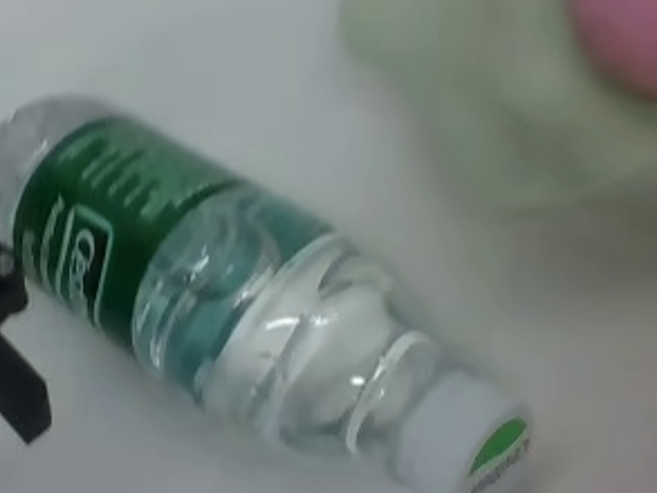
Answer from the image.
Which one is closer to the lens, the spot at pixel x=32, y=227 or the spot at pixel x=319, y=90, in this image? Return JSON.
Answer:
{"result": "spot at pixel x=32, y=227"}
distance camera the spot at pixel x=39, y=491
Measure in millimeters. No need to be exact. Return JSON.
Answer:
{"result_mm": 385}
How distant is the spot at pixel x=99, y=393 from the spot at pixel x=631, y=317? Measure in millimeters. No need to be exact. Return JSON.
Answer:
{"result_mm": 152}
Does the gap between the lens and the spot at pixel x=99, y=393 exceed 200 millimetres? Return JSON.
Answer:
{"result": true}
